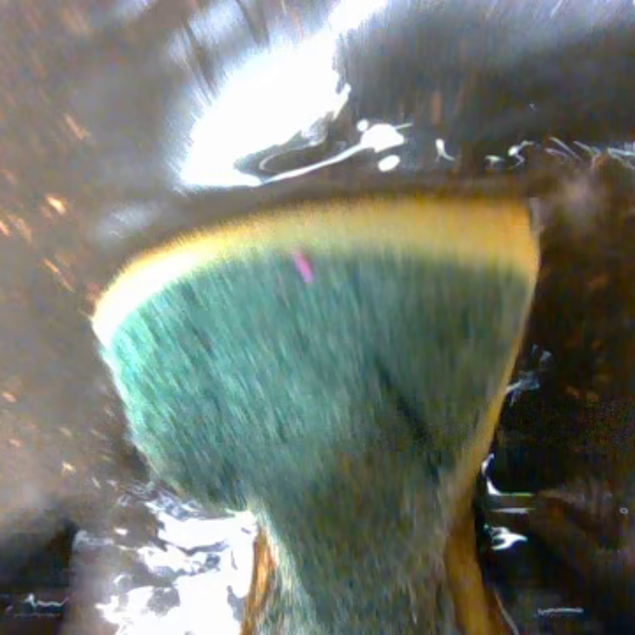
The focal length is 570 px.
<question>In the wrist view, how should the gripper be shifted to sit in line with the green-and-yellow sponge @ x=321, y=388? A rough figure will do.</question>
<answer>0.00m to the right and 0.03m up</answer>
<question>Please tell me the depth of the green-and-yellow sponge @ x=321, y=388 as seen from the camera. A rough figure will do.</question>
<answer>0.07m</answer>
